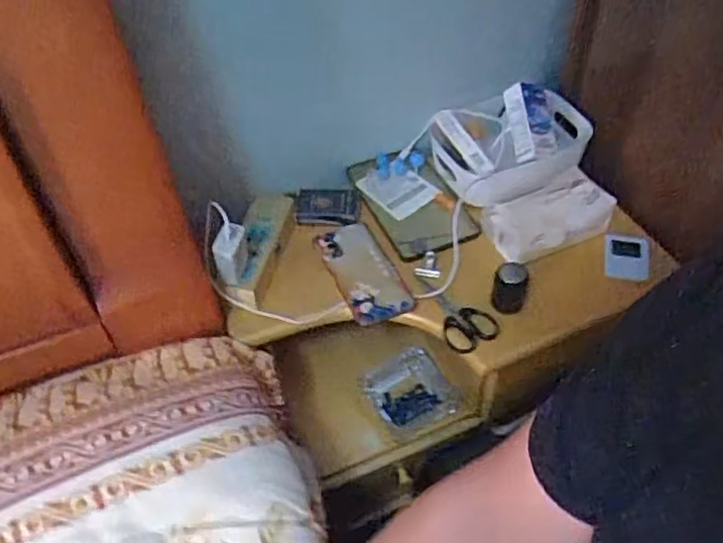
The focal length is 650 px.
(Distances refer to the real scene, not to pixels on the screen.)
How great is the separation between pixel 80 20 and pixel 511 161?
1.824ft

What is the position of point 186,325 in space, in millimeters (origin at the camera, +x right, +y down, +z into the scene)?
(-206, 63, 770)

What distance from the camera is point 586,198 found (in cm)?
83.4

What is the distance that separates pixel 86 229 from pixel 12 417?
0.21 m

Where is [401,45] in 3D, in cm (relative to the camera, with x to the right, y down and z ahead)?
(5.8, -32.1, 93.4)

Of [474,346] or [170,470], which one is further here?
[474,346]

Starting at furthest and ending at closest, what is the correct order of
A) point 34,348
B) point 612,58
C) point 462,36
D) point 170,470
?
1. point 462,36
2. point 612,58
3. point 34,348
4. point 170,470

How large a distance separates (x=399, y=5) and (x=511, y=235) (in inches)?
13.03

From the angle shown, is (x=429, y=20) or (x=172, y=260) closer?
(x=172, y=260)

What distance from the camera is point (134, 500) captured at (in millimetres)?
606

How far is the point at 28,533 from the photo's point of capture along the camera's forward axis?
0.59 meters

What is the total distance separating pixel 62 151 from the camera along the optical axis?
0.62 metres

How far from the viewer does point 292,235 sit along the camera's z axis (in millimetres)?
876

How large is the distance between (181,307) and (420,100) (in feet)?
1.88

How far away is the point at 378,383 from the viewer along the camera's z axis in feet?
2.97

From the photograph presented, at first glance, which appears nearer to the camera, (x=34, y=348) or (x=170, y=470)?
(x=170, y=470)

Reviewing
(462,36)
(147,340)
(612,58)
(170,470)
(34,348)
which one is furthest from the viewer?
(462,36)

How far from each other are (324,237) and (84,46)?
0.38m

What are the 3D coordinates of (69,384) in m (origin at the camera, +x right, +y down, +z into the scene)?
(-0.315, 0.121, 0.706)

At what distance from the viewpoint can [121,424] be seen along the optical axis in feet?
2.12

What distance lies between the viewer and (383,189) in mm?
948

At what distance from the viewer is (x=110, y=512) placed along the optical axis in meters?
0.60
